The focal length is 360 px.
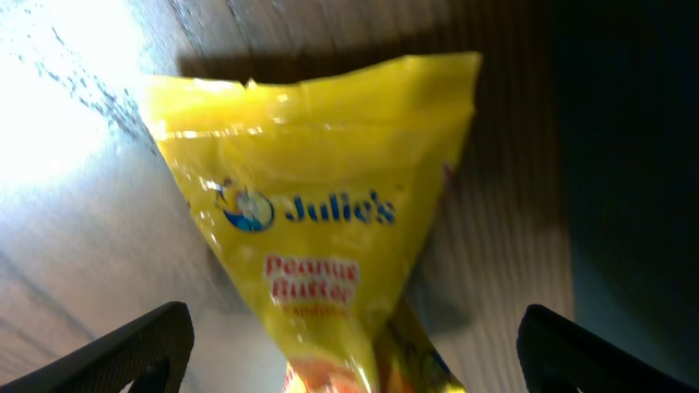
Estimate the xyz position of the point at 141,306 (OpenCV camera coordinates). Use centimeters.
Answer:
(-6.6, 3.4, 11.0)

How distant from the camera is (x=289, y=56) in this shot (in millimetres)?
77

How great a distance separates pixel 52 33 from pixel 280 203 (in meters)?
0.054

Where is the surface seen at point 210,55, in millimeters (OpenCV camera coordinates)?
(-30, -30, 74)

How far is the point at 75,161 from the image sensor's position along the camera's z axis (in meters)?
0.082

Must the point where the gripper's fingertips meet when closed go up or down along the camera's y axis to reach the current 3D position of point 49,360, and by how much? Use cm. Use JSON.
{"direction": "down", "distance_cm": 2.1}

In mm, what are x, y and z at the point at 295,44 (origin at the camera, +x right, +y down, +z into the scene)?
(-12, -33, 76)

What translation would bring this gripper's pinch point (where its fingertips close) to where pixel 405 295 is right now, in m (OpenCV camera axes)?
(0.020, 0.002, 0.032)

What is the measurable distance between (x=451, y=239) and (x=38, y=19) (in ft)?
0.375

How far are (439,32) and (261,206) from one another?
5.5 centimetres

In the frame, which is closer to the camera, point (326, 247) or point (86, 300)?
point (326, 247)

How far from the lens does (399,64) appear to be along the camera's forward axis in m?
0.066

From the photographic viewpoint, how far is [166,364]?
8.5 centimetres

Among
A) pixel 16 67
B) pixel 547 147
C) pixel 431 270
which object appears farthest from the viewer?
pixel 431 270

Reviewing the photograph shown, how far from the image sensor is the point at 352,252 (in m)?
0.075

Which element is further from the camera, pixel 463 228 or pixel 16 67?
pixel 463 228

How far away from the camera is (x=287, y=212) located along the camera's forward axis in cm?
7.5

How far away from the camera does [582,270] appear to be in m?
0.125

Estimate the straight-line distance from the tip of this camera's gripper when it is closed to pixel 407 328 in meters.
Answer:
0.021

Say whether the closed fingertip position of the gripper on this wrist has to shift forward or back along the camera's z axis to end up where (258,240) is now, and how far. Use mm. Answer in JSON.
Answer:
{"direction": "back", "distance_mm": 17}

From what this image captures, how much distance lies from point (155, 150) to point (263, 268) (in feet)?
0.126

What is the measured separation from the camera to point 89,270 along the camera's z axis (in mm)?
100

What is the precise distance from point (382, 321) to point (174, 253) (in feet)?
0.206

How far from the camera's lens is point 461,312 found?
139 millimetres

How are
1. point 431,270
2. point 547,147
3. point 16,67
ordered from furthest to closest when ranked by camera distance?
1. point 431,270
2. point 547,147
3. point 16,67

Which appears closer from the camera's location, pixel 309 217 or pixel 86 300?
pixel 309 217
